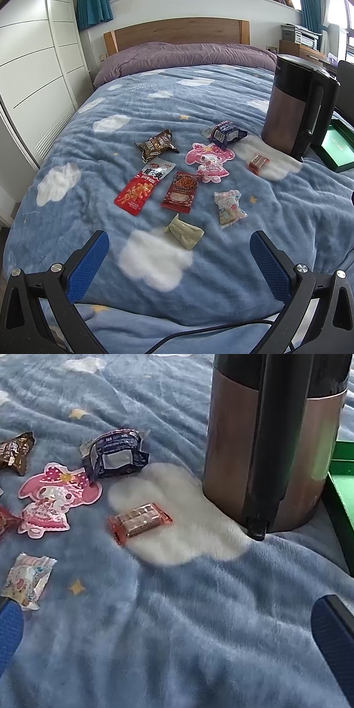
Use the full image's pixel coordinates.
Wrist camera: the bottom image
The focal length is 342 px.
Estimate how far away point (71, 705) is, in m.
0.212
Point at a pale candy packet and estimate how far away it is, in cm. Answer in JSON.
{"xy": [28, 575], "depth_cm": 28.3}
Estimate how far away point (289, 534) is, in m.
0.341
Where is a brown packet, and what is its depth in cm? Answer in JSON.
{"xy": [2, 456], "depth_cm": 40.5}
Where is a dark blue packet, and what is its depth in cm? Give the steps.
Pixel: (117, 455)
Edge pixels: (108, 431), (119, 476)
Span in pixels = √((119 - 108)² + (476 - 431)²) = 46 px
True span ≈ 5.7 cm
Distance from the camera = focal length · true span / span in pixels = 342 · 5.7 / 46 = 42.4 cm
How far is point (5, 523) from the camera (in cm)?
33.7
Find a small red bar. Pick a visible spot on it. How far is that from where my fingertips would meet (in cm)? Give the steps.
Where the fingertips would meet: at (170, 592), depth ≈ 12.9 cm
Small red bar: at (140, 520), depth ≈ 34.7 cm
Forward = object depth - fingertip depth = 34.7 - 12.9 = 21.8 cm
Right of the fingertips ≈ -2.8 cm
Down from the fingertips ≈ -1.5 cm
Distance = √(forward² + right² + down²) = √(21.8² + (-2.8)² + (-1.5)²) = 22.0 cm
